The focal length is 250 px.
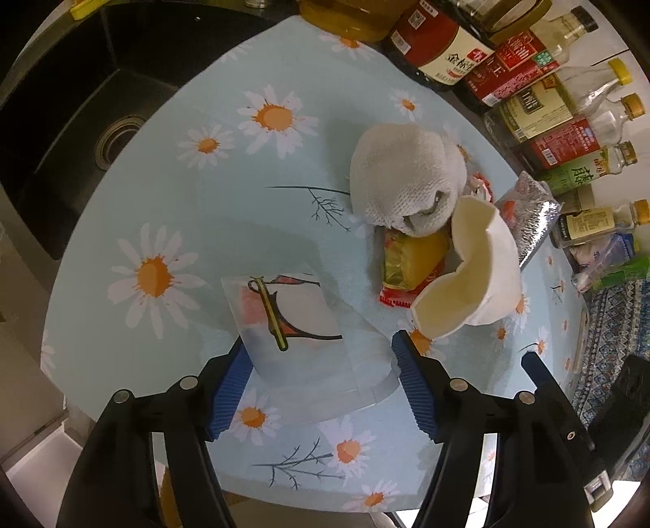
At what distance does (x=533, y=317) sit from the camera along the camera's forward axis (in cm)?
23.7

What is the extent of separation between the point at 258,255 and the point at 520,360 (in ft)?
1.011

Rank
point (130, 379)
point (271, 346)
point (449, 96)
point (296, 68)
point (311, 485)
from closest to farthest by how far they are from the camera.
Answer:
point (271, 346) < point (130, 379) < point (311, 485) < point (296, 68) < point (449, 96)

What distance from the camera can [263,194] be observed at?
0.486ft

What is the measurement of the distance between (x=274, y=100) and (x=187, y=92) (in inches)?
2.78

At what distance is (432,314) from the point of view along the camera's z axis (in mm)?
131

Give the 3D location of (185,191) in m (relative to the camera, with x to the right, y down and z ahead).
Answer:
(-0.087, -0.049, 0.132)

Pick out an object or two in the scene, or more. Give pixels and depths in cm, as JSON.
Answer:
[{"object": "yellow wrapper", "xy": [412, 260], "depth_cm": 15.4}]

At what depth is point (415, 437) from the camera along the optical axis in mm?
167

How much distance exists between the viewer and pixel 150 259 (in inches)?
4.82

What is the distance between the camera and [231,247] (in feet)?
0.457

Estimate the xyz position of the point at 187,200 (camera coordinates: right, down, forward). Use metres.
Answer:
(-0.085, -0.044, 0.132)

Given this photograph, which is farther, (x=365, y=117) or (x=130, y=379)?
(x=365, y=117)

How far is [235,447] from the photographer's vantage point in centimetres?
12.6

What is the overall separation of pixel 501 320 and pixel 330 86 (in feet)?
0.905

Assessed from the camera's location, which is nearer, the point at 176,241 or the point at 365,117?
the point at 176,241

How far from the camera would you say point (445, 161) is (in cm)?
11.0

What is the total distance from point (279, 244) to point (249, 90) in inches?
4.98
